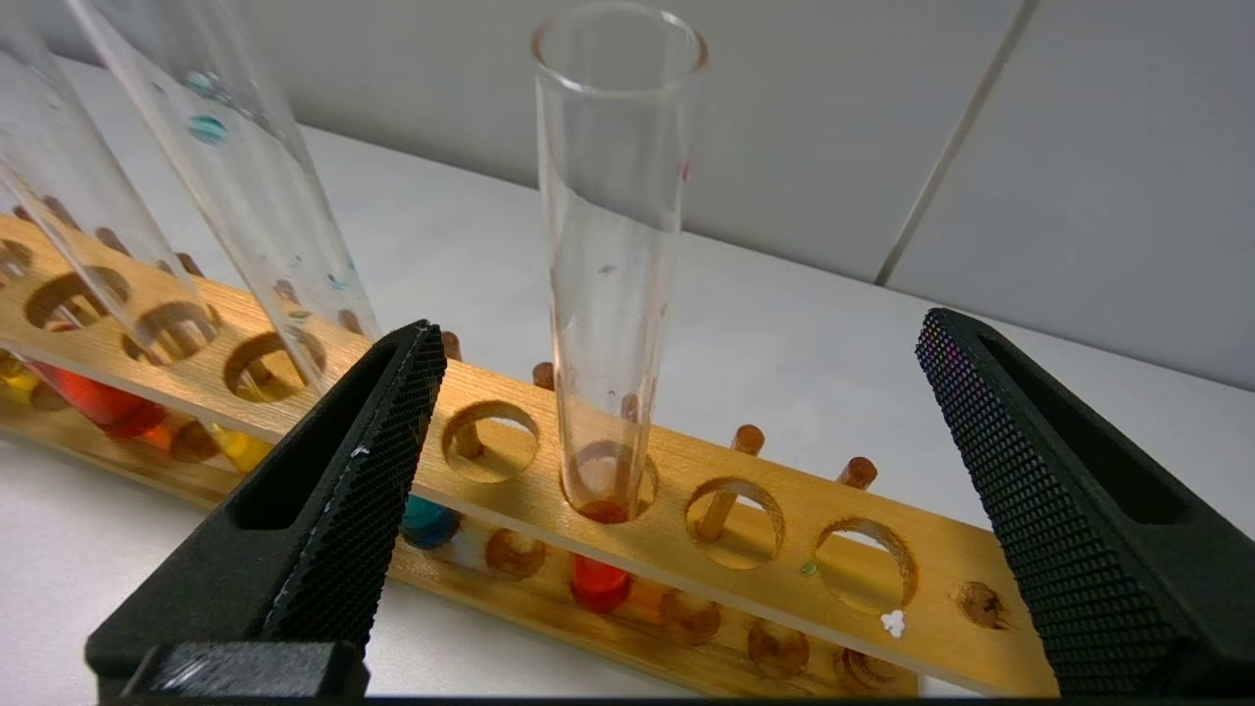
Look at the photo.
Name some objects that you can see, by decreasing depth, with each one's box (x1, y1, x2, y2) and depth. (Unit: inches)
1. wooden test tube rack: [0, 217, 1057, 696]; 5.4 in
2. glass test tube: [0, 0, 270, 472]; 4.6 in
3. glass test tube: [68, 0, 379, 390]; 3.0 in
4. glass test tube: [531, 2, 707, 612]; 2.4 in

